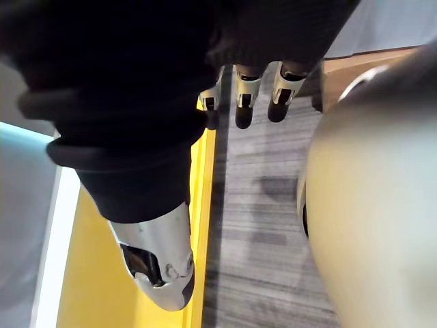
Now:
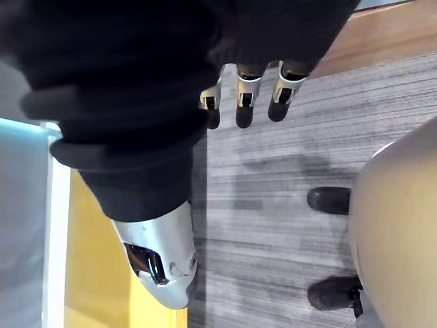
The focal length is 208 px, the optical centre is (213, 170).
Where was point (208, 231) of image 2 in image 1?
[221, 264]
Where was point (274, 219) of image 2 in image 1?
[298, 257]
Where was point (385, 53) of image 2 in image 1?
hidden
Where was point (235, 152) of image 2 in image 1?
[256, 179]
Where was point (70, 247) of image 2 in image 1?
[69, 270]
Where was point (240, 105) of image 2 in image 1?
on the gripper
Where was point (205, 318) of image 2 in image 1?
out of view
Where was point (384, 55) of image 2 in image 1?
hidden
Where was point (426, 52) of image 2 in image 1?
out of view
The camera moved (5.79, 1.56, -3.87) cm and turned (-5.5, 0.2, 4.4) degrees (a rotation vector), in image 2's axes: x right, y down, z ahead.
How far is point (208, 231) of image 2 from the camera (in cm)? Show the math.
Same point in image 1: (221, 264)
Lens distortion: small
With the camera's turn undone = (221, 264) rotated by (5.5, -0.2, -4.4) degrees = (226, 240)
Disparity in x = 226 - 208 = 18 px
Pixels from centre = 226 - 213 = 13 px
Depth = (focal length × move right - pixels from centre × move ahead) / disparity = (208 × 5.79 - 13 × (-3.87)) / 18 = (1204.32 - (-50.31)) / 18 = 1254.63 / 18 = 69.7 cm
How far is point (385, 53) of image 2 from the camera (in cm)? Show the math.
Same point in image 1: hidden, so can't triangulate
Depth ≈ 49.8 cm
